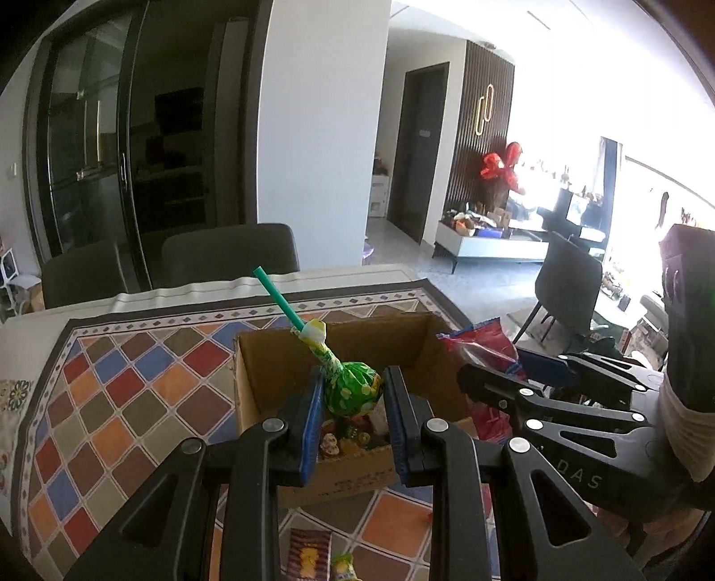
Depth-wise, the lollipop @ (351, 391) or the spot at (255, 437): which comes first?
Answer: The spot at (255, 437).
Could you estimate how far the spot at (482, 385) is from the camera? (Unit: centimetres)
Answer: 13.0 cm.
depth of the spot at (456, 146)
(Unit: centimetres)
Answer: 207.7 cm.
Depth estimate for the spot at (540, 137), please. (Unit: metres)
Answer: 2.156 m.
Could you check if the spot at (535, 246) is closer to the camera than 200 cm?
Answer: Nope.
